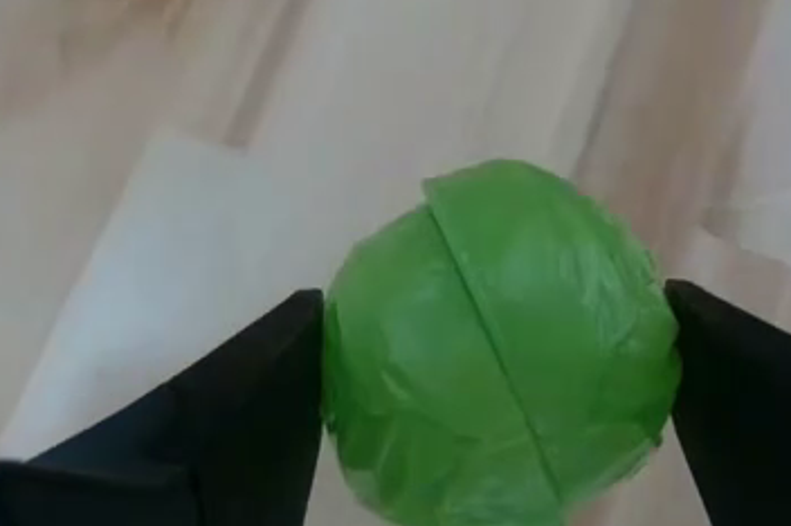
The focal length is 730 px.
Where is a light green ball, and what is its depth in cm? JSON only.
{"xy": [502, 356], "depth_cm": 9.3}
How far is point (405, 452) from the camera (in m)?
0.093
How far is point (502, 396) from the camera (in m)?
0.092
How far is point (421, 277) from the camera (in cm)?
9.6
